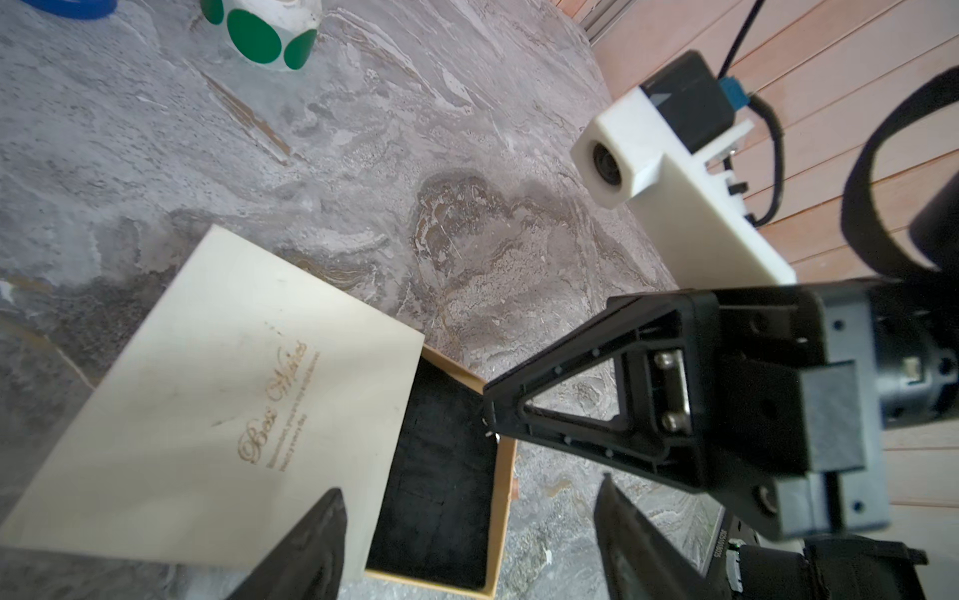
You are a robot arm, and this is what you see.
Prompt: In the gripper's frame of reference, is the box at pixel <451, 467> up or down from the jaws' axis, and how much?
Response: 5.3cm down

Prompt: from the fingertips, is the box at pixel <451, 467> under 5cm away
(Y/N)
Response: N

